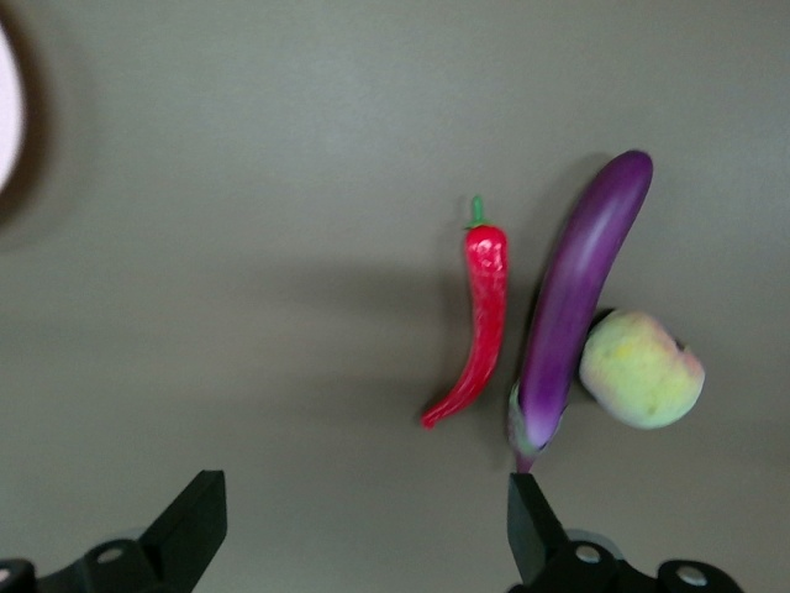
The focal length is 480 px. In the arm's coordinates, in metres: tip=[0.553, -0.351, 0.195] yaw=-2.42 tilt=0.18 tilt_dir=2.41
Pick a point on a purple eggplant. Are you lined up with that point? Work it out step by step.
Purple eggplant: at (601, 219)
Where the gripper would land: (378, 315)
Offset right in the picture ≈ 0.147 m
Offset up in the picture ≈ 0.070 m
Picture right, in the arm's axes = (cos(yaw), sin(yaw)) = (cos(-2.42), sin(-2.42)) = (-0.751, -0.661)
Picture up, in the arm's axes = (-sin(yaw), cos(yaw)) = (0.661, -0.751)
Move = offset right × picture right + offset up × picture up = 0.147 × (-0.751, -0.661) + 0.070 × (0.661, -0.751) = (-0.064, -0.150) m
New position = tip + move = (0.553, -0.351) + (-0.064, -0.150) = (0.489, -0.501) m
Distance to move = √((-0.064)² + (-0.150)²) = 0.163 m
Lined up (within 0.02 m)? 0.163 ≥ 0.02, so no
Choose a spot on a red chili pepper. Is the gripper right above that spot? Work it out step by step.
Red chili pepper: at (486, 241)
Where the gripper would land: (378, 315)
Offset right in the picture ≈ 0.074 m
Offset up in the picture ≈ 0.056 m
Picture right, in the arm's axes = (cos(yaw), sin(yaw)) = (cos(-2.42), sin(-2.42)) = (-0.751, -0.661)
Picture up, in the arm's axes = (-sin(yaw), cos(yaw)) = (0.661, -0.751)
Move = offset right × picture right + offset up × picture up = 0.074 × (-0.751, -0.661) + 0.056 × (0.661, -0.751) = (-0.019, -0.091) m
New position = tip + move = (0.553, -0.351) + (-0.019, -0.091) = (0.534, -0.442) m
Distance to move = √((-0.019)² + (-0.091)²) = 0.093 m
Lined up (within 0.02 m)? 0.093 ≥ 0.02, so no
